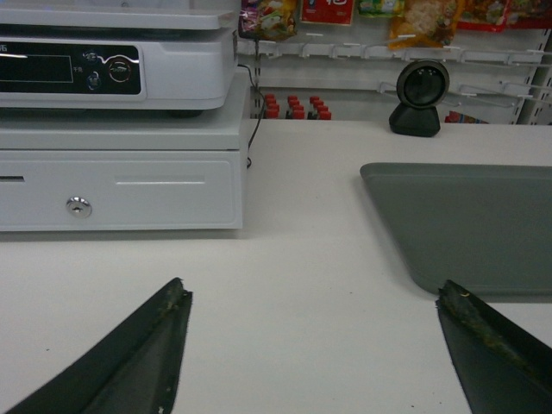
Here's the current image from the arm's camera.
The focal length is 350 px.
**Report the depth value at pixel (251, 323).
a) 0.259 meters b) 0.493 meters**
a

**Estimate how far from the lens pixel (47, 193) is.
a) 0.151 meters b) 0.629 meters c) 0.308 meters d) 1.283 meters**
c

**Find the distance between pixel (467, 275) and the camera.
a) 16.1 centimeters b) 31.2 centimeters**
b

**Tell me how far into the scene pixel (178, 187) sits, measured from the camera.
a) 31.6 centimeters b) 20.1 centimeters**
a

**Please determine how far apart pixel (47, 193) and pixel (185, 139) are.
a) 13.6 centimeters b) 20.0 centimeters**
a

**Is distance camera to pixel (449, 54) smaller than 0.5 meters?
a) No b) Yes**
a

